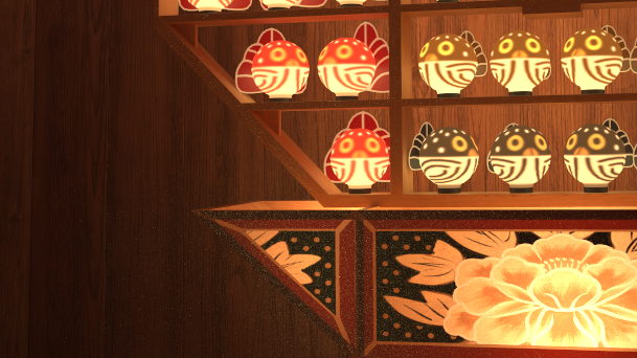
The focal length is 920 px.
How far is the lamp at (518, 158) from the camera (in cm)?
212.0
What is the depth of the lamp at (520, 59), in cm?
213.7
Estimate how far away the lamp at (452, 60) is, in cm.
217.6
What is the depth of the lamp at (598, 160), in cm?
209.1
